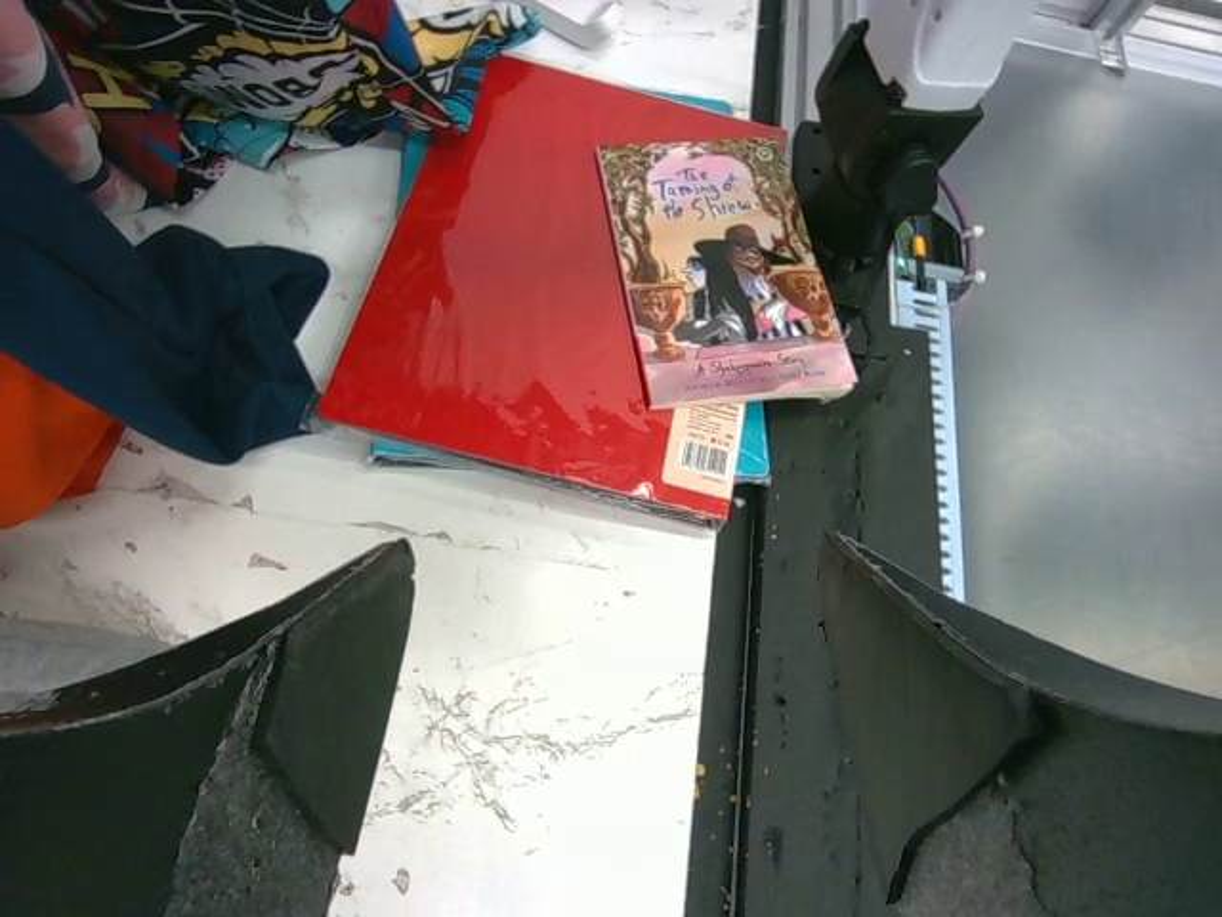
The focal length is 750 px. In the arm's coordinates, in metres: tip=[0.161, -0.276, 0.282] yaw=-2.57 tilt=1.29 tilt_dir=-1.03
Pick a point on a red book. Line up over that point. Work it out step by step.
Red book: pixel (489, 352)
Spot straight below the gripper: (568, 697)
Offset right in the picture ≈ -0.051 m
Offset up in the picture ≈ 0.189 m
Picture right, in the arm's axes = (cos(yaw), sin(yaw)) = (cos(-2.57), sin(-2.57)) = (-0.841, -0.541)
Picture up, in the arm's axes = (-sin(yaw), cos(yaw)) = (0.541, -0.841)
Move = offset right · picture right + offset up · picture up = -0.051 · (-0.841, -0.541) + 0.189 · (0.541, -0.841) = (0.145, -0.131) m
Target = tip + move = (0.161, -0.276) + (0.145, -0.131) = (0.306, -0.407) m
Length of the move = √(0.145² + (-0.131)²) = 0.195 m
Lined up to begin with (within 0.02 m)? 0.195 ≥ 0.02, so no
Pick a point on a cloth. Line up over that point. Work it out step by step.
Cloth: pixel (167, 333)
Spot straight below the gripper: (568, 697)
Offset right in the picture ≈ -0.171 m
Offset up in the picture ≈ 0.126 m
Picture right, in the arm's axes = (cos(yaw), sin(yaw)) = (cos(-2.57), sin(-2.57)) = (-0.841, -0.541)
Picture up, in the arm's axes = (-sin(yaw), cos(yaw)) = (0.541, -0.841)
Move = offset right · picture right + offset up · picture up = -0.171 · (-0.841, -0.541) + 0.126 · (0.541, -0.841) = (0.212, -0.013) m
Target = tip + move = (0.161, -0.276) + (0.212, -0.013) = (0.373, -0.289) m
Length of the move = √(0.212² + (-0.013)²) = 0.212 m
Lined up to begin with (within 0.02 m)? 0.212 ≥ 0.02, so no
